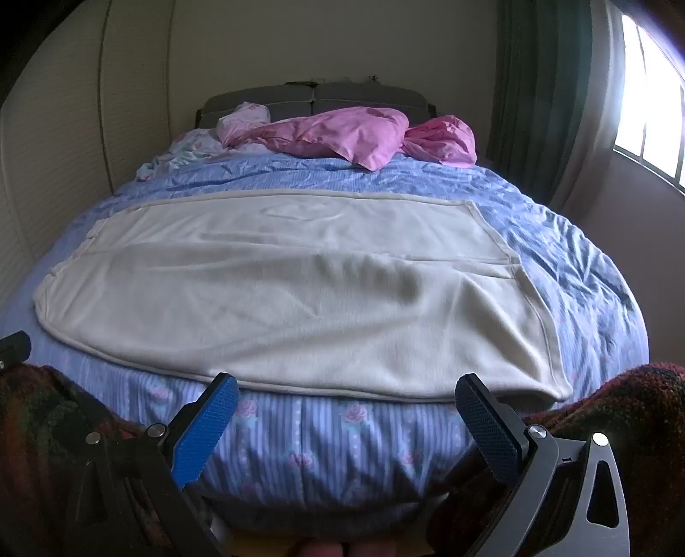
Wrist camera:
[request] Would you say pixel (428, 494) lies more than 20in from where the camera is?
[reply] No.
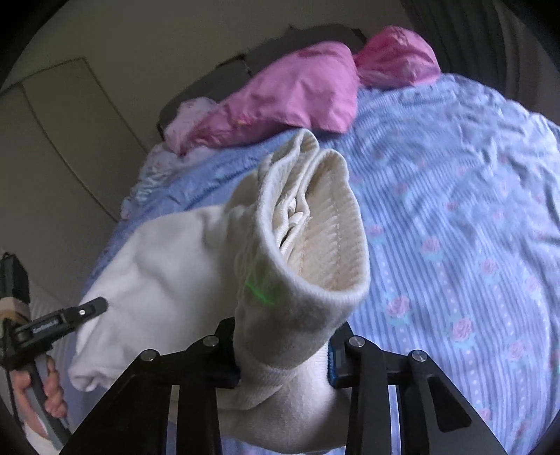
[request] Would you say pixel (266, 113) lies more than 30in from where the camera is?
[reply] No.
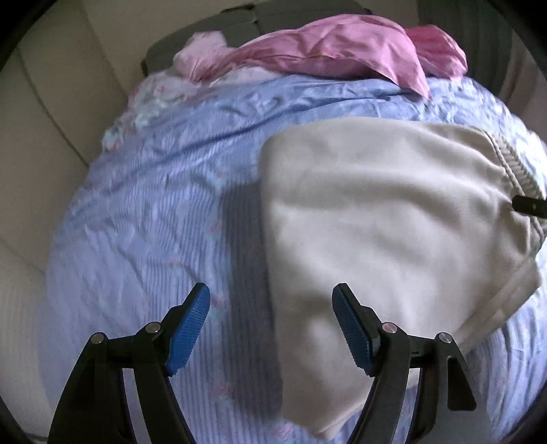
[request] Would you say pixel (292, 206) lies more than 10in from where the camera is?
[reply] No.
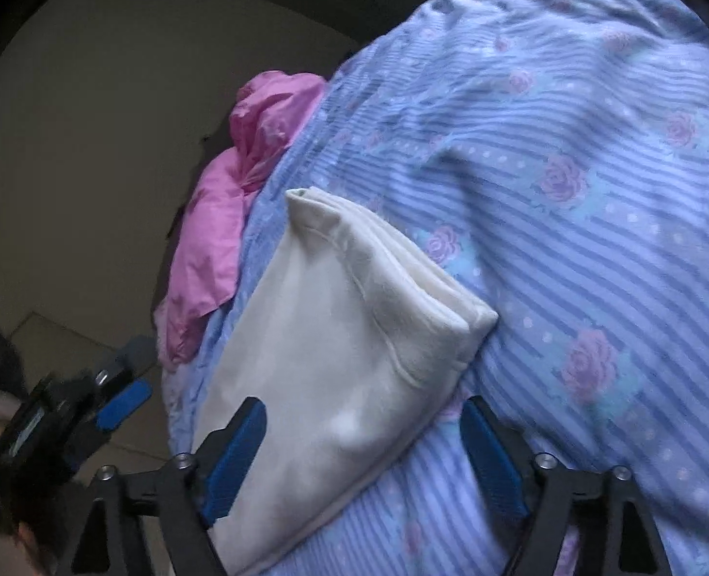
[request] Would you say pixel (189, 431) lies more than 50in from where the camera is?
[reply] No.
